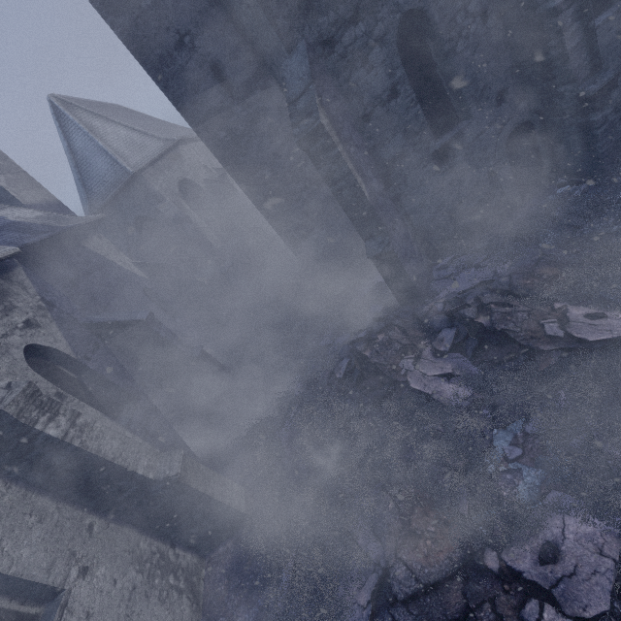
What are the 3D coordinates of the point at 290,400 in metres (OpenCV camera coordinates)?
(-0.53, 2.40, 8.31)

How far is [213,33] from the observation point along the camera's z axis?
7551 mm

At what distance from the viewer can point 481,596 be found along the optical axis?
352cm

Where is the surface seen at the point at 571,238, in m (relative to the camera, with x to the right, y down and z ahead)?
(5.39, -1.50, 6.43)

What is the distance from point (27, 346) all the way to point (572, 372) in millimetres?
10292

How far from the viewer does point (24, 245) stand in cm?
838

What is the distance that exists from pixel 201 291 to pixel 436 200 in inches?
463

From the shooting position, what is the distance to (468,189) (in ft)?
26.3

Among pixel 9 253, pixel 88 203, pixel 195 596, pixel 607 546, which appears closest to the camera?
pixel 607 546

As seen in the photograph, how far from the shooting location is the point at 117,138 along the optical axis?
13.8 m

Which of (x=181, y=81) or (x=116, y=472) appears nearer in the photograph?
(x=116, y=472)

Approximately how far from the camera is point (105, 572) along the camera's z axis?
511 cm

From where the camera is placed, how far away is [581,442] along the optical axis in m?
4.00

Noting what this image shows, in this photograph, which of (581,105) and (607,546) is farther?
(581,105)

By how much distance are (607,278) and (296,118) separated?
6.29 meters

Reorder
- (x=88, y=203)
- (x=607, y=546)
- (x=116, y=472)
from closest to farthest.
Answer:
(x=607, y=546), (x=116, y=472), (x=88, y=203)

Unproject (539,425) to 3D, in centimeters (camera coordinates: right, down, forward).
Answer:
(321, 162, 437)

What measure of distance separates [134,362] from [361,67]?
943 cm

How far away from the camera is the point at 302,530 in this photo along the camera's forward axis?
18.2 ft

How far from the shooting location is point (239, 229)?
1633 centimetres

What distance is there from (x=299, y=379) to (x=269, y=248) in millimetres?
10191

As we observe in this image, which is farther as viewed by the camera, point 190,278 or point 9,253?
point 190,278

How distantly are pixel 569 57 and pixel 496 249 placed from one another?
3861 millimetres
